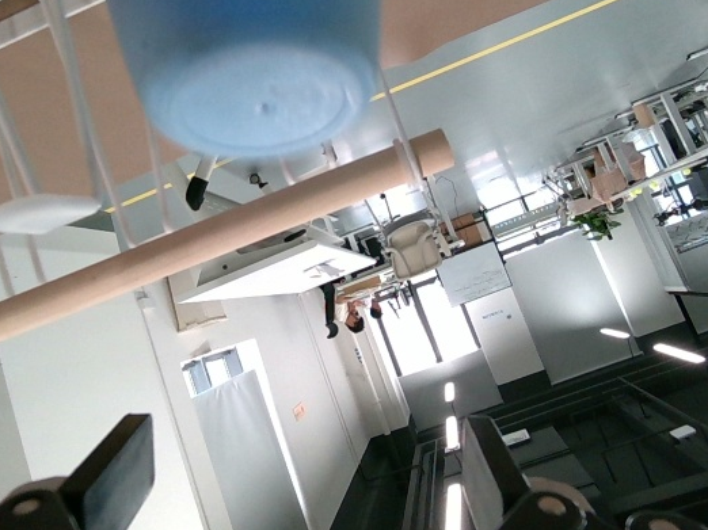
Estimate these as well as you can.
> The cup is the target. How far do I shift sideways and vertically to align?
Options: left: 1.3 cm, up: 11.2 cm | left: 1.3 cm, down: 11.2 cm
left: 1.3 cm, up: 11.2 cm
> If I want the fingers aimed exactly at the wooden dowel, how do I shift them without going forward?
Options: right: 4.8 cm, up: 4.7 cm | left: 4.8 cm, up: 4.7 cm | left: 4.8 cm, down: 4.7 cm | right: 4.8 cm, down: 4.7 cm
left: 4.8 cm, up: 4.7 cm
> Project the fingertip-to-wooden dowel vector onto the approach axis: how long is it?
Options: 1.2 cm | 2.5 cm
2.5 cm
